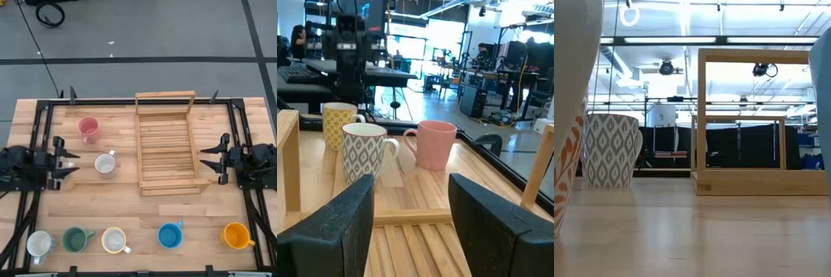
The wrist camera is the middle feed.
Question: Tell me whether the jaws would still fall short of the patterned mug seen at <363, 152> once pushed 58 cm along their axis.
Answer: no

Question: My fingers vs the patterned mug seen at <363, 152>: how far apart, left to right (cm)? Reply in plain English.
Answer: To line the gripper up with the patterned mug seen at <363, 152>, it needs to move 5.8 cm left.

